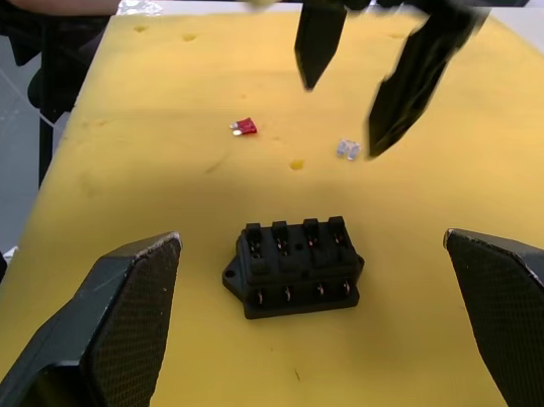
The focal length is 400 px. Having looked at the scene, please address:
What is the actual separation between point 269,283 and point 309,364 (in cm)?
4.5

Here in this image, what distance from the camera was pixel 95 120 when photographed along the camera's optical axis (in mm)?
328

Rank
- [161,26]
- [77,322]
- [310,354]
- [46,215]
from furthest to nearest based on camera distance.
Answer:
[161,26] → [46,215] → [310,354] → [77,322]

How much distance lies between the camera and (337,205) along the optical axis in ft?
0.898

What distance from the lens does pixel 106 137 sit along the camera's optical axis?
1.024ft

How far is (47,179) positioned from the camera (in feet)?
0.901

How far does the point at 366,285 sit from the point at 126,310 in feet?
0.603

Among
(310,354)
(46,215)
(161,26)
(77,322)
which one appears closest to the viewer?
(77,322)

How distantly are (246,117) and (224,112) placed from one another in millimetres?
20

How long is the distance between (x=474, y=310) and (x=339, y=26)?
0.201m

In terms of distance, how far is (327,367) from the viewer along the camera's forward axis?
193 mm

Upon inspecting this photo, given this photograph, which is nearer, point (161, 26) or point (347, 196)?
point (347, 196)

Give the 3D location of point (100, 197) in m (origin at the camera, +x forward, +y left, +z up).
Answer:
(0.265, 0.114, 0.004)

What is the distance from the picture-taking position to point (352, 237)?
255mm

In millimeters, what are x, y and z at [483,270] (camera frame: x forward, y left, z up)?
(85, -47, -15)

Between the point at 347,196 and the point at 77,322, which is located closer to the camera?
the point at 77,322

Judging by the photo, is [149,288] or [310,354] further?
[310,354]

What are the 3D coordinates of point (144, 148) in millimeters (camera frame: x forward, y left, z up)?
(305, 98, 42)

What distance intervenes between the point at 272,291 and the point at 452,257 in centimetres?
12.1

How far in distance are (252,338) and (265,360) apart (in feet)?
0.043

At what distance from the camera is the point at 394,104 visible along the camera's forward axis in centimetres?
20.6

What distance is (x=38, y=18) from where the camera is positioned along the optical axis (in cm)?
85.9

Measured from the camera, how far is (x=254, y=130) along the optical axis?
1.073 feet
